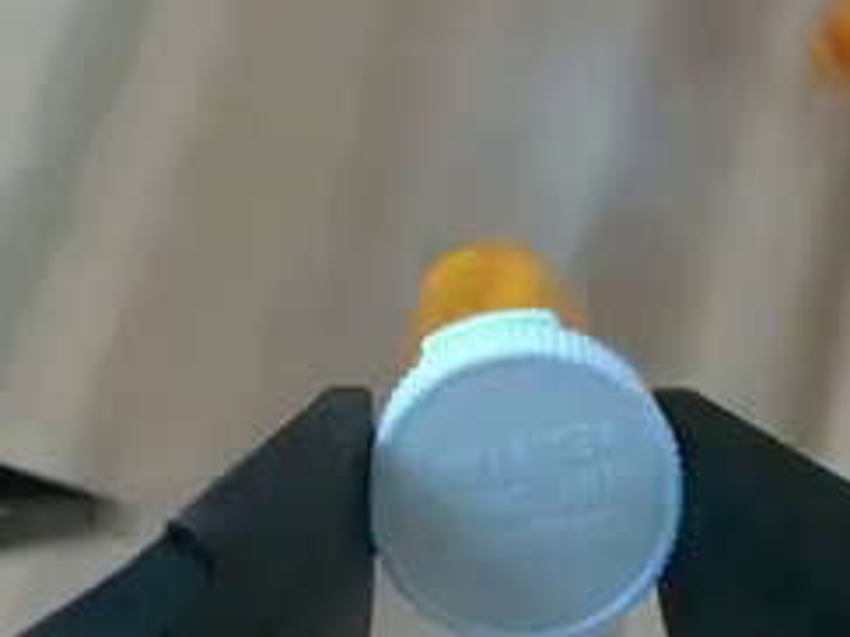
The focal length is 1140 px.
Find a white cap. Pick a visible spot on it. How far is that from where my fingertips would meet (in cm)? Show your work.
Where the fingertips would meet: pixel (533, 447), depth ~ 11.0 cm
White cap: pixel (526, 453), depth ~ 8.8 cm
Ahead = object depth - fingertip depth = 8.8 - 11.0 = -2.2 cm
Right of the fingertips ~ -0.2 cm
Down from the fingertips ~ -0.3 cm
Distance = sqrt(ahead**2 + right**2 + down**2) = sqrt((-2.2)**2 + (-0.2)**2 + (-0.3)**2) = 2.2 cm
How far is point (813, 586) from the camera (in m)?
0.070
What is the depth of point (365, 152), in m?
0.358
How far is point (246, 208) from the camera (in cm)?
35.4
